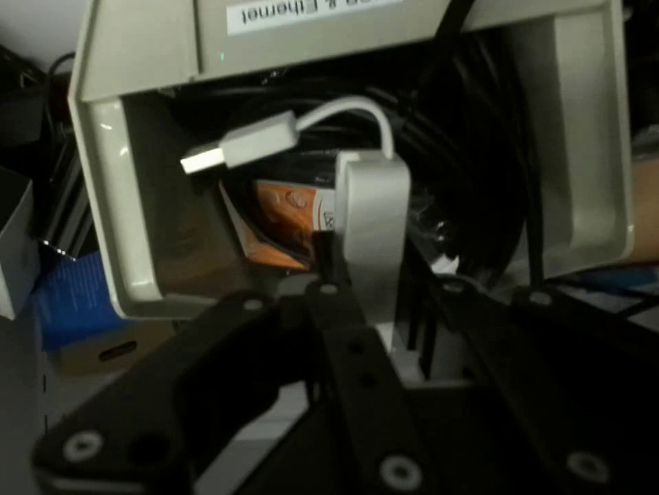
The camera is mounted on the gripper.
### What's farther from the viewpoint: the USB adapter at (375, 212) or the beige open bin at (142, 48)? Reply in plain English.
Ranking the USB adapter at (375, 212) and the beige open bin at (142, 48) by depth, the farther comes out as the beige open bin.

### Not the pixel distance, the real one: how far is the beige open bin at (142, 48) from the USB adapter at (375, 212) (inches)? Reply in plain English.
Measured point to point, the beige open bin at (142, 48) and the USB adapter at (375, 212) are 5.6 in apart.

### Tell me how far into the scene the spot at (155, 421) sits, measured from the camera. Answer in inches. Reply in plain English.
Seen from the camera, the spot at (155, 421) lies at a depth of 3.2 in.

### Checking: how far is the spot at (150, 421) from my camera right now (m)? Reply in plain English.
Seen from the camera, the spot at (150, 421) lies at a depth of 0.082 m.

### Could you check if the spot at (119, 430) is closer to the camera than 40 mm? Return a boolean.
false

